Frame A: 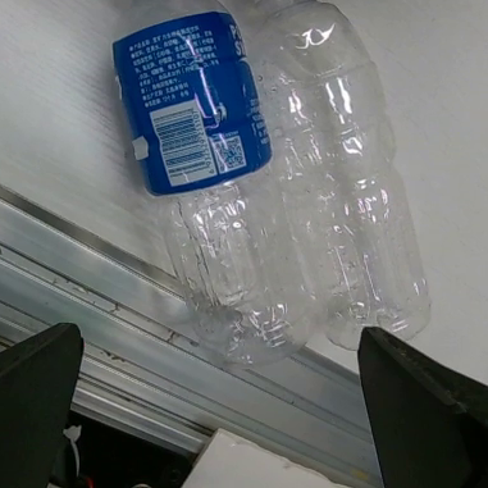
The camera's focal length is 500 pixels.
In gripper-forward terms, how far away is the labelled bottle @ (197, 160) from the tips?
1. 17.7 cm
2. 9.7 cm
2. 9.7 cm
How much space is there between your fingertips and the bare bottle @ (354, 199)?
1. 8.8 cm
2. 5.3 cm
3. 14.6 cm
3. 14.6 cm
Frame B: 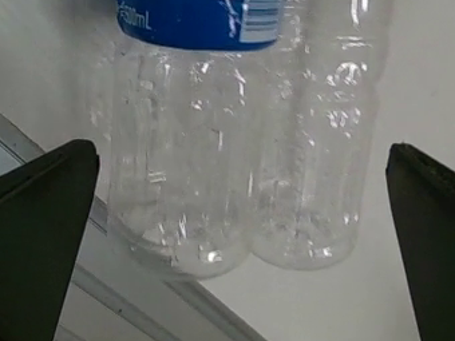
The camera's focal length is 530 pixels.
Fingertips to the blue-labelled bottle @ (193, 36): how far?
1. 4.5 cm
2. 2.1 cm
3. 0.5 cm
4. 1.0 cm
1. 4.5 cm
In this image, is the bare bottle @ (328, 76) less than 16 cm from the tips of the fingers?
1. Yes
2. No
1. Yes
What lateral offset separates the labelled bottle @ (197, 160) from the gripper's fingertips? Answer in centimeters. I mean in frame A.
1.1 cm to the left
